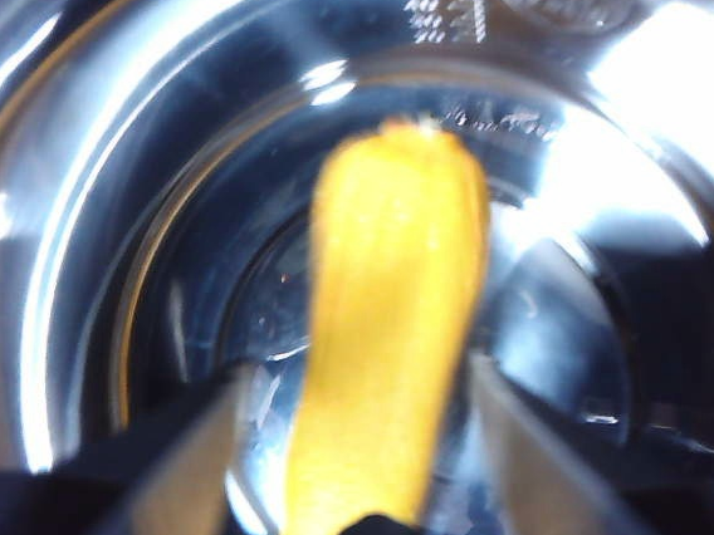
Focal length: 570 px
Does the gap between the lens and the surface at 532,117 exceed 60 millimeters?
yes

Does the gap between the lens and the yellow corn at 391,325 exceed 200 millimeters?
no

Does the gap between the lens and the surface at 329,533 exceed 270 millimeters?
no

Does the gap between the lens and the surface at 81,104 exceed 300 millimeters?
no

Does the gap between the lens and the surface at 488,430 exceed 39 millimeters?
yes

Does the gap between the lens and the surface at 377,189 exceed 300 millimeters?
no

